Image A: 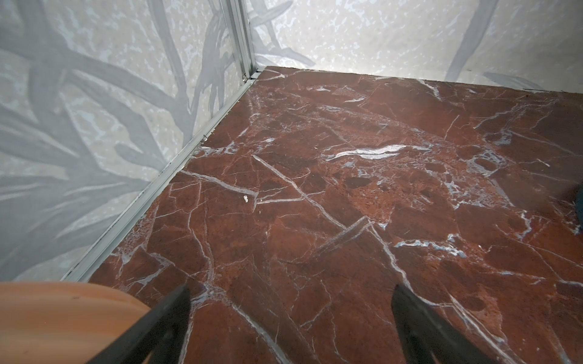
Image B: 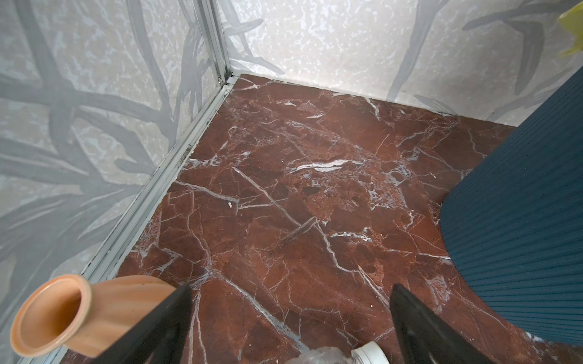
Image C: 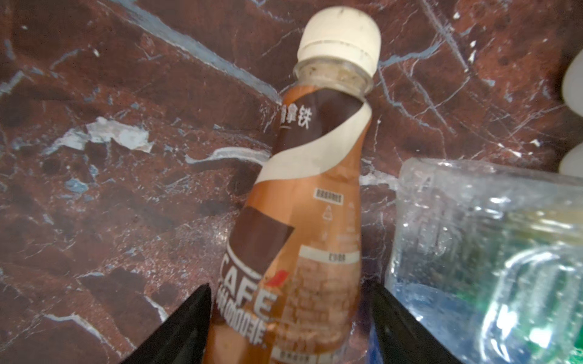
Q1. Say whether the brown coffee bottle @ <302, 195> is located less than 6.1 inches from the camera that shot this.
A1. Yes.

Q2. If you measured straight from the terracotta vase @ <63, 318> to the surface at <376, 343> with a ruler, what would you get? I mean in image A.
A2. About 7 inches apart.

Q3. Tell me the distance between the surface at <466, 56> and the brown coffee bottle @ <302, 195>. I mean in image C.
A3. It's about 4 inches.

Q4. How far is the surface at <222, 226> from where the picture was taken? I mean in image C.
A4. Depth: 5 inches.

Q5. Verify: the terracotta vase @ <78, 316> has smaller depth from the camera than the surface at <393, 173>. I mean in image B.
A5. Yes.

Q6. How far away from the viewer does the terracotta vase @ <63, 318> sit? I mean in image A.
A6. It's roughly 3 inches from the lens.

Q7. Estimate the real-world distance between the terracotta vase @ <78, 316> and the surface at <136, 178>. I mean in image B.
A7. They're about 11 inches apart.

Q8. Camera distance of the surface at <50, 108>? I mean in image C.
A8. That's 4 inches.

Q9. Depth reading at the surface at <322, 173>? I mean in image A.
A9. Somewhere near 9 inches.

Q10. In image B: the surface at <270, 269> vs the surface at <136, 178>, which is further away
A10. The surface at <136, 178>.

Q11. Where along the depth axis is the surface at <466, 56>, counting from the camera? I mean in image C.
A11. About 4 inches.

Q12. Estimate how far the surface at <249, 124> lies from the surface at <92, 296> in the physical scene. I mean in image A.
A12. The distance is about 9 inches.

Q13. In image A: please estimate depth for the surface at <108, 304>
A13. Close to 4 inches.

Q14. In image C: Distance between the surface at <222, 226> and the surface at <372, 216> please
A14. roughly 3 inches

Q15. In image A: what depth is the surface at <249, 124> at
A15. I'd estimate 12 inches.

